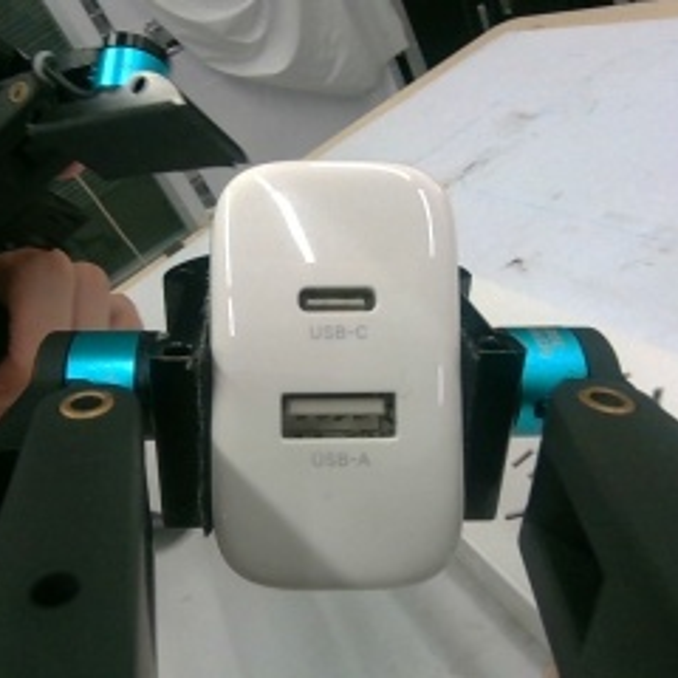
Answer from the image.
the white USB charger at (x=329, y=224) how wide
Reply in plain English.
Measured across, the white USB charger at (x=329, y=224) comes to 1.3 in.
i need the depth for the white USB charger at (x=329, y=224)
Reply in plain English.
The depth of the white USB charger at (x=329, y=224) is 3.4 in.
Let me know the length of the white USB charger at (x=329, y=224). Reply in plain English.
The estimated length of the white USB charger at (x=329, y=224) is 2.4 in.
